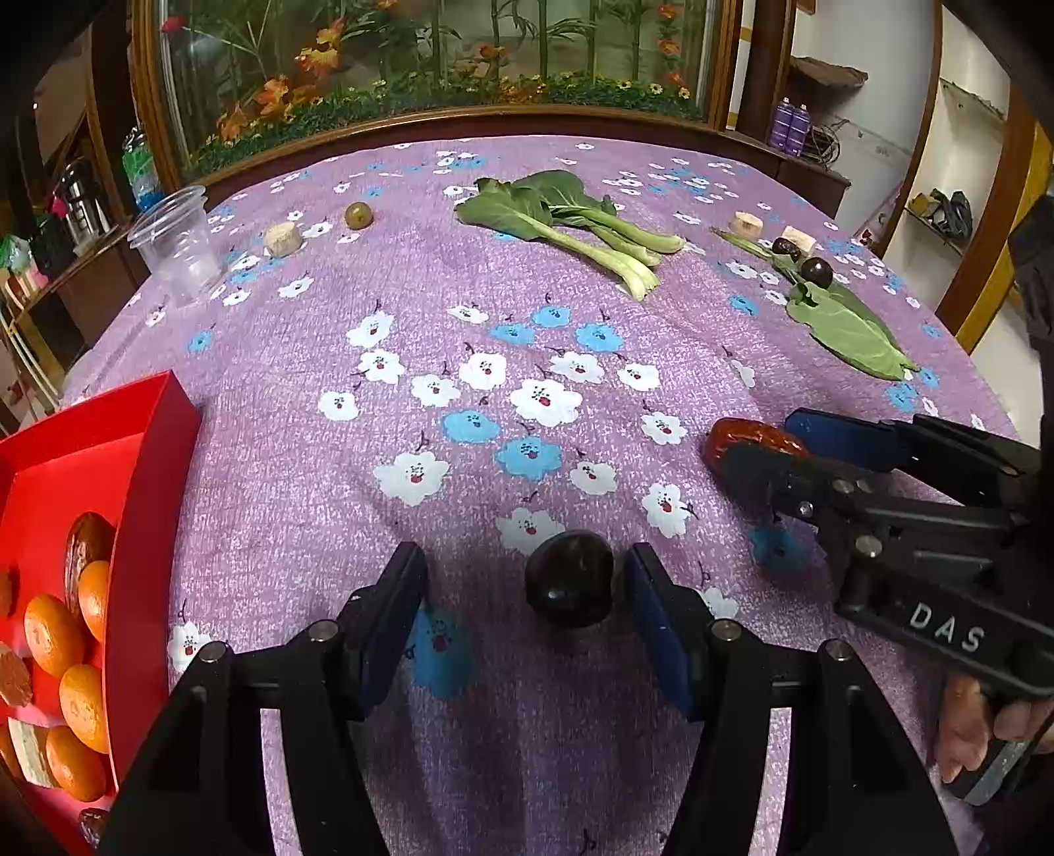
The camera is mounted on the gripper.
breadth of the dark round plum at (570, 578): 1.0 in
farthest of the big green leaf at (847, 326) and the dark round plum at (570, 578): the big green leaf
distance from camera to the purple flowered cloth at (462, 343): 7.2 in
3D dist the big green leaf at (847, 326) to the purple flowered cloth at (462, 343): 9.9 in
